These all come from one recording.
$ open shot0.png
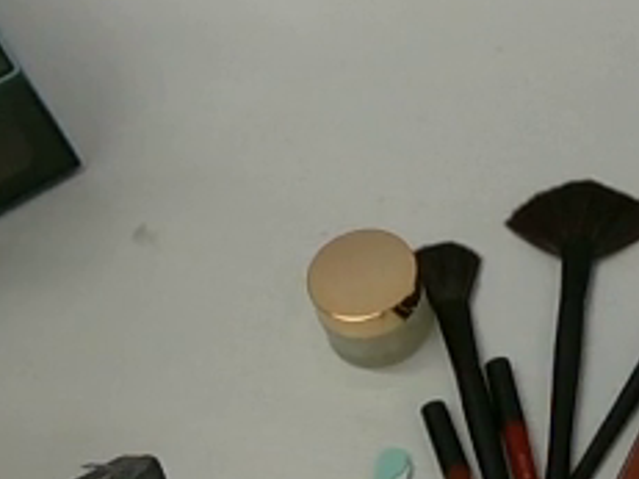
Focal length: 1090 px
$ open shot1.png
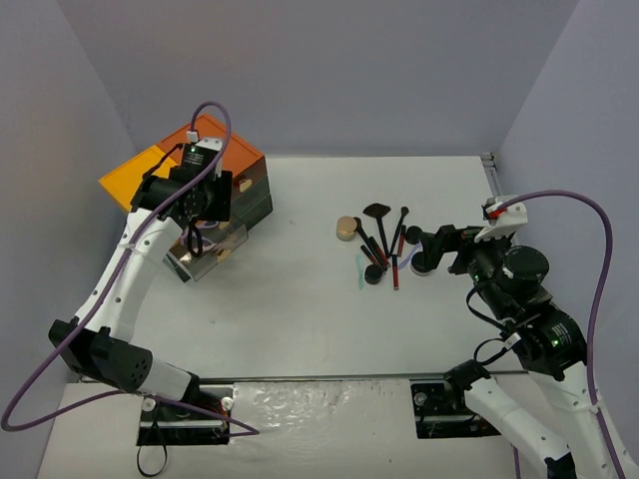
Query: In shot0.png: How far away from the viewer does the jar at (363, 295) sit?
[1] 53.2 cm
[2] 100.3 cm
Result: [1]
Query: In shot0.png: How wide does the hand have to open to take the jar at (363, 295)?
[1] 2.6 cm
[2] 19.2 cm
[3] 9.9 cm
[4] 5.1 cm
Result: [4]
